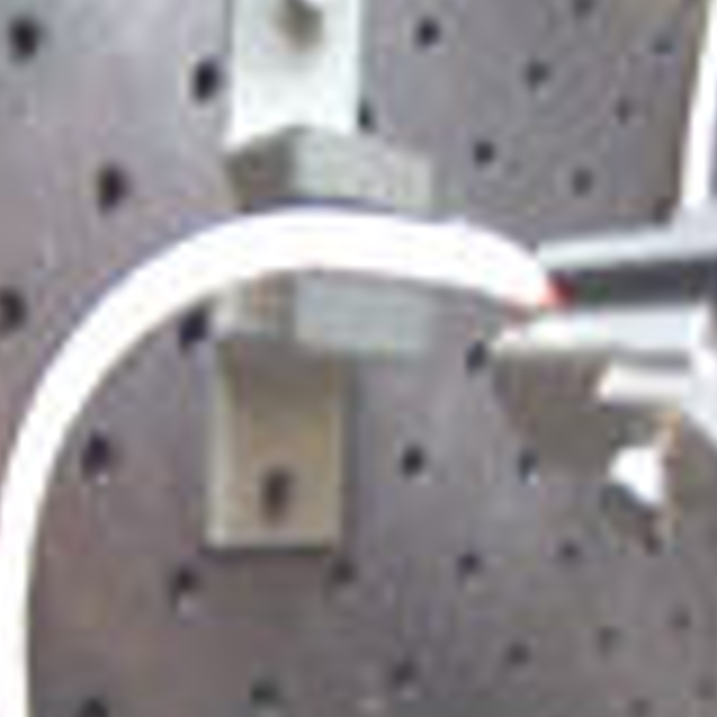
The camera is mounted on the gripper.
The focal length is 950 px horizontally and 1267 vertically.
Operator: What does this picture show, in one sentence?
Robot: It shows a close, blurry view of a thick white cable-like strand curving past pale brackets in front of a grey board full of holes.
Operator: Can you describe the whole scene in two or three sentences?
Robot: A thick white cable-like strand rises along the left side and arches across to the right, passing a pale bracket mounted on a grey perforated board. Its right end has a small touch of red and meets a grey and dark part. More pale hardware sits below that part, and the whole image is blurry.
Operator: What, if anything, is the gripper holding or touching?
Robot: No gripper can be clearly made out, so I can't tell whether it is holding or touching anything.
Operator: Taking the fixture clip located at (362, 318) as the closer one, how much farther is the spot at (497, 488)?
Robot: Around 55 mm
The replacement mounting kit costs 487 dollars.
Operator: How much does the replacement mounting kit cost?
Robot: It costs 487 dollars.
